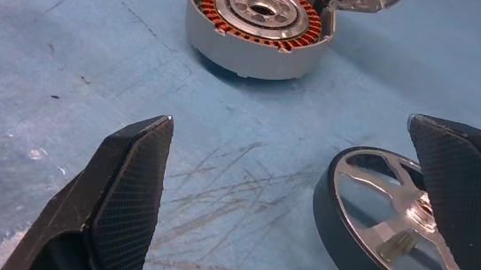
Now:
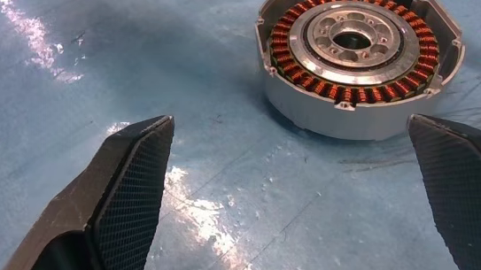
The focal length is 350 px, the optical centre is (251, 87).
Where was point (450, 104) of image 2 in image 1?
[205, 182]
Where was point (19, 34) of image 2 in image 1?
out of view
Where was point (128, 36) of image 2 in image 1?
out of view
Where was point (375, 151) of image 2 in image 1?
hidden
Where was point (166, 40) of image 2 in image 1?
out of view
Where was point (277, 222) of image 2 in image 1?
out of view
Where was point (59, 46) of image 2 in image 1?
out of view
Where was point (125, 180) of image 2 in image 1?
on the gripper
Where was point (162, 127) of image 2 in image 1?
on the gripper
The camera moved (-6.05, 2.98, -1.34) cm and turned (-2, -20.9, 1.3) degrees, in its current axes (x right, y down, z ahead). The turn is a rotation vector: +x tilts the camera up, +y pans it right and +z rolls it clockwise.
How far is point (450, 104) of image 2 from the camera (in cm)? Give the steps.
Same point in image 1: (205, 182)
Lens distortion: small
With the camera's turn undone = (205, 182) rotated by (2, 20.9, -1.3) degrees = (336, 170)
Parallax in x = 336 - 450 = -114 px
Pixels from centre = 336 - 251 = 85 px
Depth = (focal length * move right - pixels from centre * move ahead) / parallax = (350 * (-6.05) - 85 * (-1.34)) / (-114) = (-2117.5 - (-113.9)) / (-114) = -2003.6 / (-114) = 17.6 cm
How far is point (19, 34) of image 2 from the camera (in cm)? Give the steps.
Same point in image 1: out of view, so can't triangulate
Depth by eye ≈ 23.0 cm
